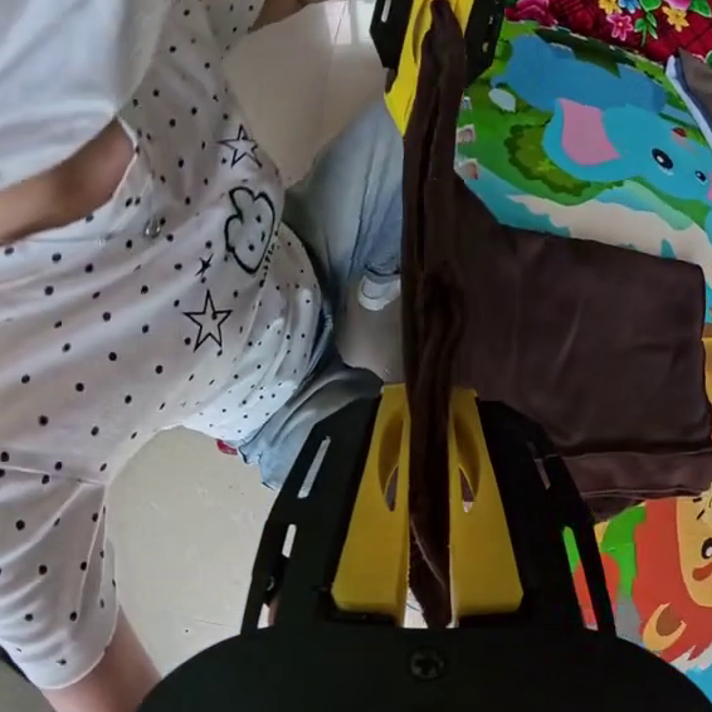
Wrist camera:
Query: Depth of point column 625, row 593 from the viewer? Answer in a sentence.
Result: By my estimate, point column 625, row 593 is 28.7 centimetres from the camera.
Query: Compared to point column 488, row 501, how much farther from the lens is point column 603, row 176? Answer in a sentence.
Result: Behind point column 488, row 501, at a greater camera distance, sits point column 603, row 176, by 35.9 centimetres.
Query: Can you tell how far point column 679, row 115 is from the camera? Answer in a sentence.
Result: The distance between the lens and point column 679, row 115 is 44.3 centimetres.
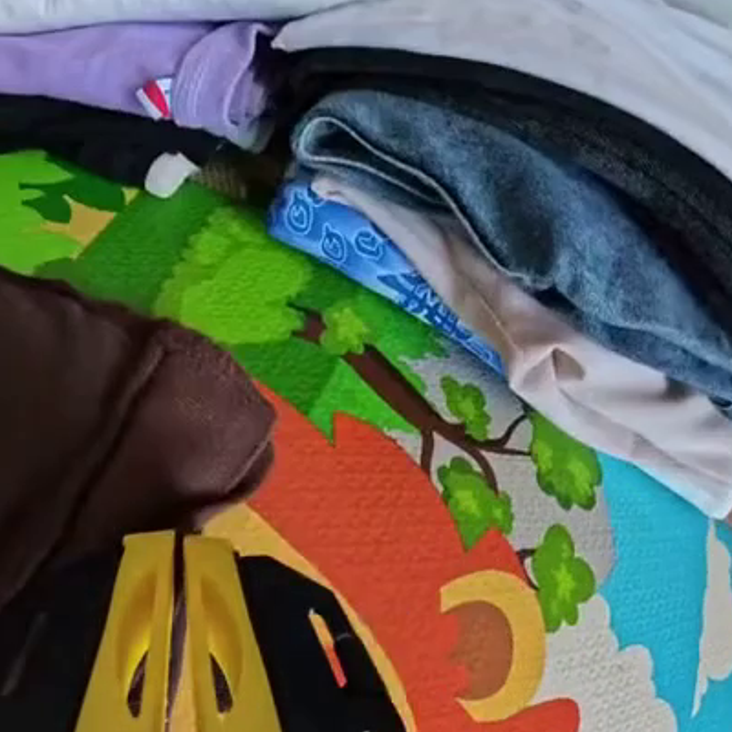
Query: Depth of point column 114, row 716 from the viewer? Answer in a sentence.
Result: By my estimate, point column 114, row 716 is 5.4 centimetres from the camera.
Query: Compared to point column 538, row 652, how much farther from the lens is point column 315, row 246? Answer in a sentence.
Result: Behind point column 538, row 652, at a greater camera distance, sits point column 315, row 246, by 5.3 centimetres.
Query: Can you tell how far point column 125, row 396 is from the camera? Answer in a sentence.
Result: The distance between the lens and point column 125, row 396 is 19.1 centimetres.
